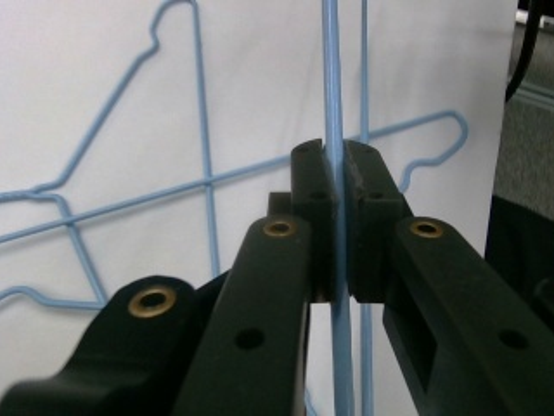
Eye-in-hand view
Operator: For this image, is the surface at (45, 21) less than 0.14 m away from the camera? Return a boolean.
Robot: False
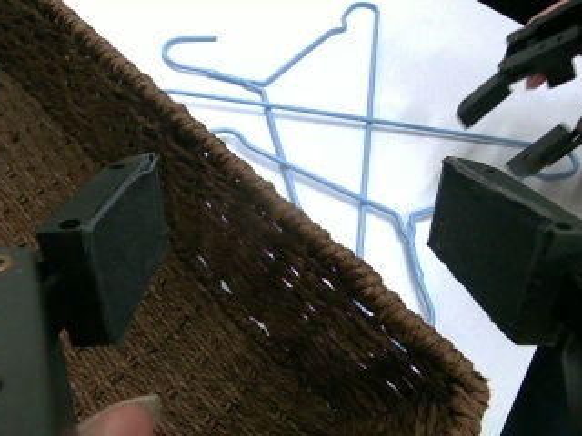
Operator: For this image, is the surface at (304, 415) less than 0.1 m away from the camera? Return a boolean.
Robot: False
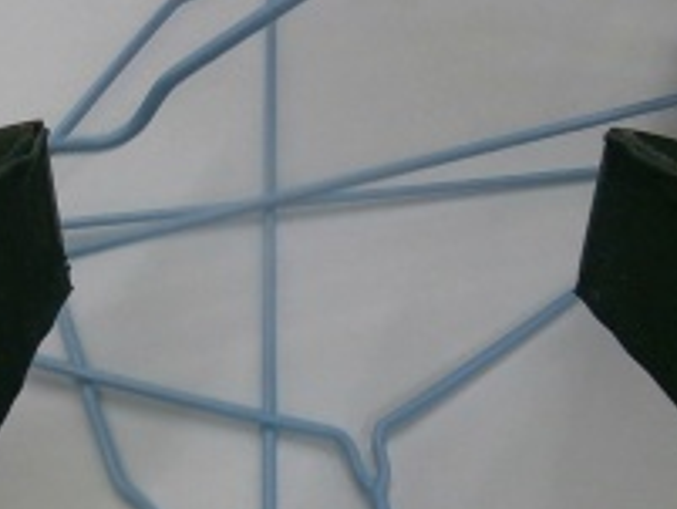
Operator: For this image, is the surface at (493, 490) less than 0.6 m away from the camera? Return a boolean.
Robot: True
